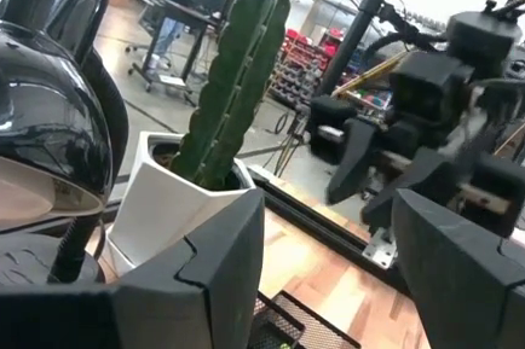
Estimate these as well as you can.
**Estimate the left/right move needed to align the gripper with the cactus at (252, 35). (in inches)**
left by 2.1

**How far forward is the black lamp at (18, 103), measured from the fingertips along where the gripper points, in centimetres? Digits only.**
7.1

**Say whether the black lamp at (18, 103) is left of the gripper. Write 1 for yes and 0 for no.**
1

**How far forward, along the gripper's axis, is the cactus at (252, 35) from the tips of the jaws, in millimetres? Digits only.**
301

